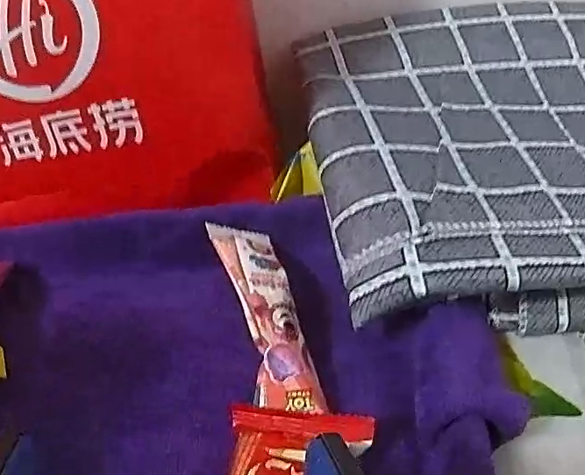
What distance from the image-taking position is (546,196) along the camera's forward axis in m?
0.249

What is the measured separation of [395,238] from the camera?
230 millimetres

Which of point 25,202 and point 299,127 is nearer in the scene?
point 25,202

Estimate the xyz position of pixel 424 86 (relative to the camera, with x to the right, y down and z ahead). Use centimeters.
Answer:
(8.5, -9.4, 32.4)

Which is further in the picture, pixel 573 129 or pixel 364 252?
pixel 573 129

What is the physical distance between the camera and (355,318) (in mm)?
229

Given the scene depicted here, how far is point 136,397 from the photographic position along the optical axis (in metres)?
0.232

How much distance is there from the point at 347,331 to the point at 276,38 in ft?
0.734

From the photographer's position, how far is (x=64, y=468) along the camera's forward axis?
7.90 inches

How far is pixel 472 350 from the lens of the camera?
197 millimetres

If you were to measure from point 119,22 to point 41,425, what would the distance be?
0.201 m

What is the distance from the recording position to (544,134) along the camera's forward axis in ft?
0.951

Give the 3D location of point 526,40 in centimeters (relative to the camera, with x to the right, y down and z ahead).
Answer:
(16.7, -13.7, 33.4)

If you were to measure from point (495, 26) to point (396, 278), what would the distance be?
22.8 cm

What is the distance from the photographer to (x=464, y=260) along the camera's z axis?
219 millimetres

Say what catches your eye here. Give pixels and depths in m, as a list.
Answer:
- red bag (53, 58): 0.253 m
- purple cloth (141, 338): 0.262 m

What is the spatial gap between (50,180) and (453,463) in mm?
263

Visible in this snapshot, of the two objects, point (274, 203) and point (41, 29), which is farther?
point (274, 203)
